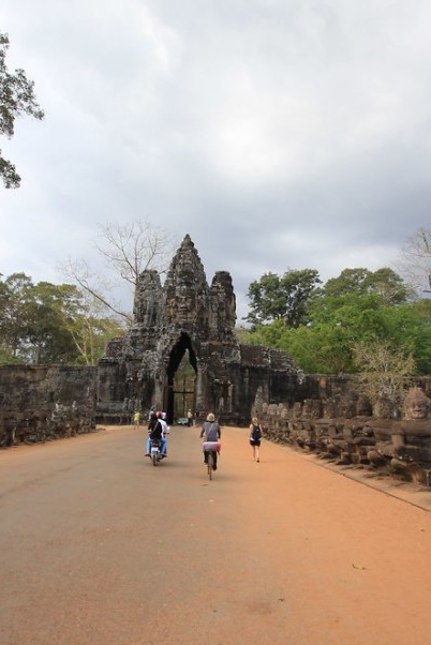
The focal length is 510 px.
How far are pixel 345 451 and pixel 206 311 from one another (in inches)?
969

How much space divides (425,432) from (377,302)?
30377 millimetres

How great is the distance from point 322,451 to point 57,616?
11428 millimetres

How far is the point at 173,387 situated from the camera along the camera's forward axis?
35.7 metres

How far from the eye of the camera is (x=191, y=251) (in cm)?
3592

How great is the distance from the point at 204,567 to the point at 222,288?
33.4 m

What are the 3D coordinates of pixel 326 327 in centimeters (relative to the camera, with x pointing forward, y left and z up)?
(3633, -776, -41)

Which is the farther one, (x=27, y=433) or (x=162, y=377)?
(x=162, y=377)

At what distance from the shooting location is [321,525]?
569cm

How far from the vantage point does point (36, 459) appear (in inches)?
471

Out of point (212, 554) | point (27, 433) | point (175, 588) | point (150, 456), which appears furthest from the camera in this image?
point (27, 433)

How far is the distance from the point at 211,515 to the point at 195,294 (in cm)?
2922

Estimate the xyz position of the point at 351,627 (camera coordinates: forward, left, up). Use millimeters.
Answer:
(2982, -799, -1808)

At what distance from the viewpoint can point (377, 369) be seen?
29.0 metres

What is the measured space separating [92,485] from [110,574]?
437cm

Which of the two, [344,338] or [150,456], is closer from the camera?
[150,456]

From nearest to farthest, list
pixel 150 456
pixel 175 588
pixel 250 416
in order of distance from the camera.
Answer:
1. pixel 175 588
2. pixel 150 456
3. pixel 250 416

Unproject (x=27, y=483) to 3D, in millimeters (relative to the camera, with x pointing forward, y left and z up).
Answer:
(7849, 2996, -2576)

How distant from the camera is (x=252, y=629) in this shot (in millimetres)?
2884

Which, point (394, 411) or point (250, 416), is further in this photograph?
point (250, 416)

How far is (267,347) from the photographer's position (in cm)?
3589

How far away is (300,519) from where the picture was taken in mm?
6015

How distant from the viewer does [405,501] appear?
6.91 meters
